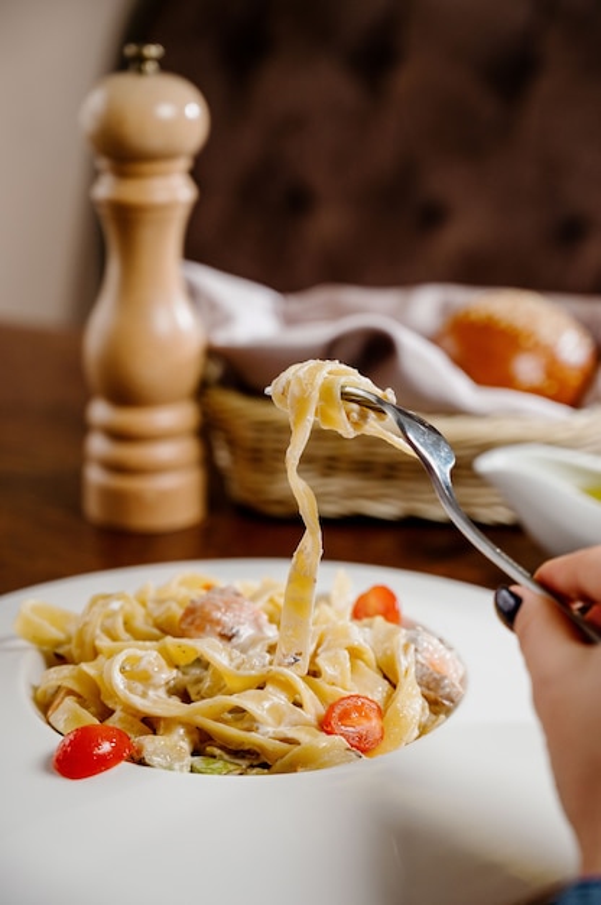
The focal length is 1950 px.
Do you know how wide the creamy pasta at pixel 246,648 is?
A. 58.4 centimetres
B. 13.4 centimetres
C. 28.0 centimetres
B. 13.4 centimetres
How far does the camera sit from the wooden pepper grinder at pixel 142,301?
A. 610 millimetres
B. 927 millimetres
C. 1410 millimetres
B. 927 millimetres
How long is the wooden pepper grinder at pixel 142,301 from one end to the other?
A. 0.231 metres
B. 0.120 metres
A. 0.231 metres
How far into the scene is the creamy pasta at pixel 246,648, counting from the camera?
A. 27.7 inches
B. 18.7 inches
A. 27.7 inches
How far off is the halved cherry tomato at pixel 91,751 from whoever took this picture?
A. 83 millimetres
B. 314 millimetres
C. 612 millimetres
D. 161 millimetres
C. 612 millimetres
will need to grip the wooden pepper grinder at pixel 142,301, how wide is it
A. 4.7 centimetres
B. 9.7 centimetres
A. 4.7 centimetres
